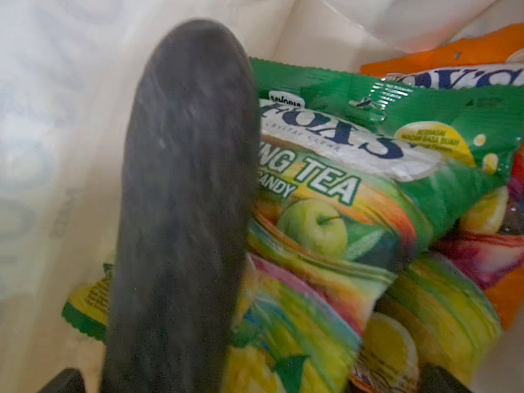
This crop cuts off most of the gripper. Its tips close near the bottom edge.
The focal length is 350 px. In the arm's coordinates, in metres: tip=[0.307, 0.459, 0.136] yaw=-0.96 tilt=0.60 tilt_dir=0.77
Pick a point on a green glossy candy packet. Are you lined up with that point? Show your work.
Green glossy candy packet: at (363, 195)
Spot straight below the gripper: (245, 387)
Gap right in the image ≈ 0.033 m
Gap up in the image ≈ 0.048 m
Image right, in the arm's axes = (cos(yaw), sin(yaw)) = (cos(-0.96), sin(-0.96)) = (0.574, -0.819)
Image up, in the arm's axes = (-sin(yaw), cos(yaw)) = (0.819, 0.574)
Move = gap right × image right + gap up × image up = 0.033 × (0.574, -0.819) + 0.048 × (0.819, 0.574) = (0.058, 0.001) m
New position = tip + move = (0.307, 0.459) + (0.058, 0.001) = (0.365, 0.460) m
Length of the move = √(0.058² + 0.001²) = 0.058 m
Lined up (within 0.02 m)? 0.058 ≥ 0.02, so no
